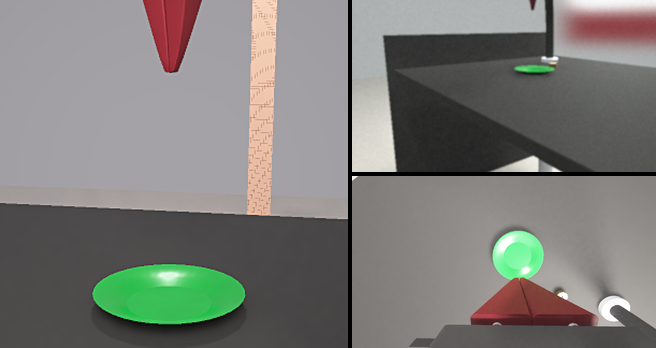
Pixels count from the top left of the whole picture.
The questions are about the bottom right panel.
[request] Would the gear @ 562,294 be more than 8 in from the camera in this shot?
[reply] Yes
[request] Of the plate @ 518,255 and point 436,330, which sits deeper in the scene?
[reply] Point 436,330
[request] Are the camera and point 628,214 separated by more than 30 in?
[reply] No
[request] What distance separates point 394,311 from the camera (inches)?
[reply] Approximately 19.2 in
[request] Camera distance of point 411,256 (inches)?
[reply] Approximately 16.7 in
